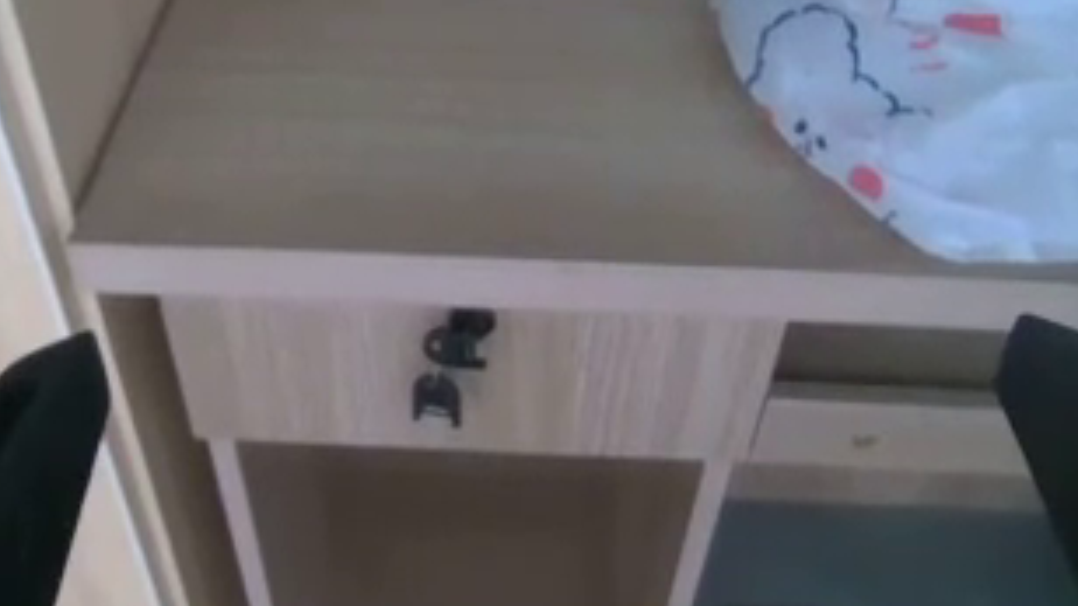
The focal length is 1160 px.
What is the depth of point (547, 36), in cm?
57.4
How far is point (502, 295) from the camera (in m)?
0.480
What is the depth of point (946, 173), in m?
0.459
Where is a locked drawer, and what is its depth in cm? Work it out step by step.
Pixel: (600, 387)
Edge pixels: (180, 366), (761, 392)
Apparent size = √((761 - 180)² + (392 - 366)²) = 582 px
Real size ≈ 27.0 cm
Depth = focal length × real size / apparent size = 1160 × 27.0 / 582 = 53.8 cm
